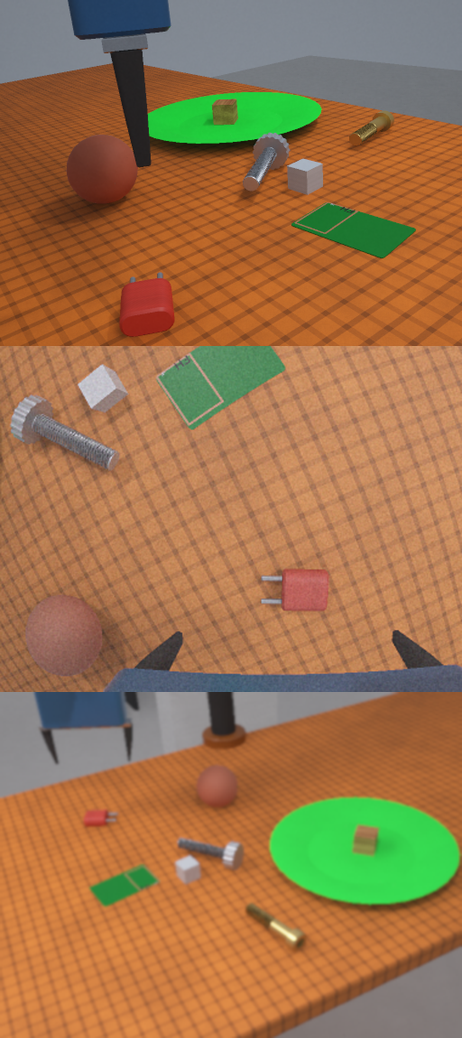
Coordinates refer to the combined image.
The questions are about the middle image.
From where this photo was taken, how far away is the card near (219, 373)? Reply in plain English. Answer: Close to 9.9 inches.
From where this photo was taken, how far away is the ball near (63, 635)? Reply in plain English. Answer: Close to 9.2 inches.
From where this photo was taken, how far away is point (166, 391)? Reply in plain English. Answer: Close to 10.2 inches.
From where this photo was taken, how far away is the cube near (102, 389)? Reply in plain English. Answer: Close to 9.4 inches.
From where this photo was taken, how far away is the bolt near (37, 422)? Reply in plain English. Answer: Close to 9.7 inches.
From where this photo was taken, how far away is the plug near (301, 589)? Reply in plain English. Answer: Close to 9.9 inches.
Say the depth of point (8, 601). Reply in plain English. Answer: Its depth is about 11.9 inches.
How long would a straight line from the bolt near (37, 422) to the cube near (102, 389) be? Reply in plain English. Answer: 2.4 inches
